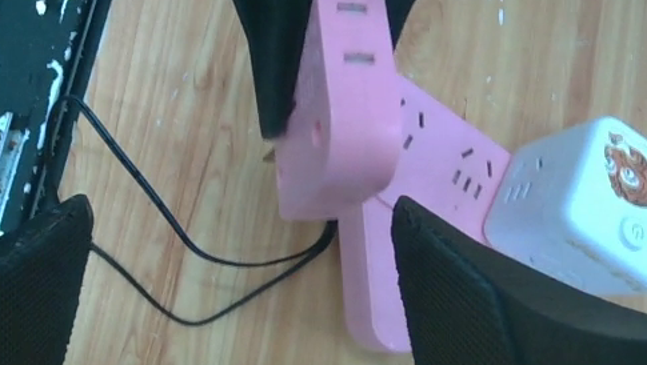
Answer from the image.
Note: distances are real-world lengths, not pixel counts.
- How far from the spot at pixel (428, 107) is the spot at pixel (148, 345)?
- 18.0 cm
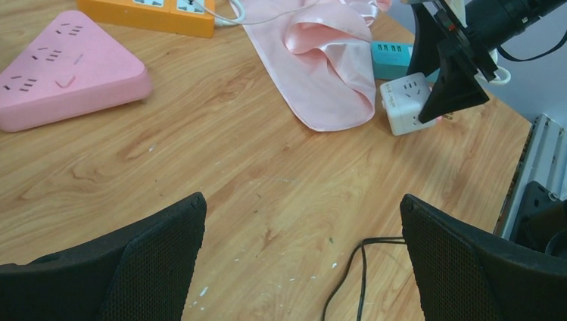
- How far from the spot at pixel (92, 103) is the spot at pixel (367, 294)?
- 32.4 cm
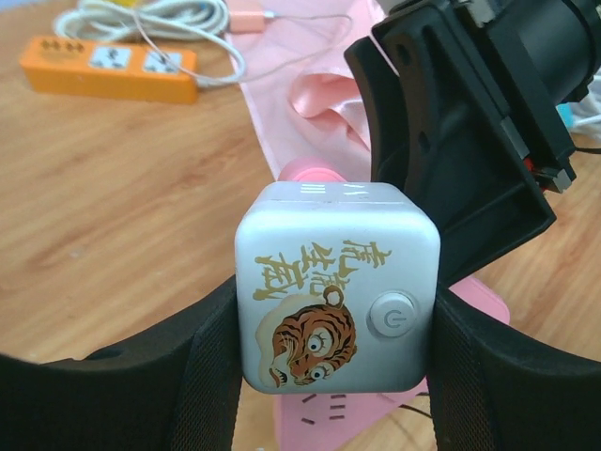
- How far from the spot at pixel (262, 186) is the spot at pixel (15, 132)?
- 23.3 cm
